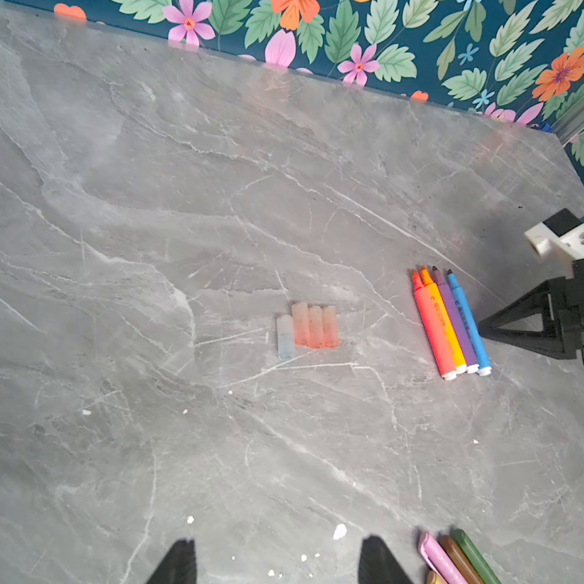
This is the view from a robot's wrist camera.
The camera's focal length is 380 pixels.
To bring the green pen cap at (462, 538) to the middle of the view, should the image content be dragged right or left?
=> left
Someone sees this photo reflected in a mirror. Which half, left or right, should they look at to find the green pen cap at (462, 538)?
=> left
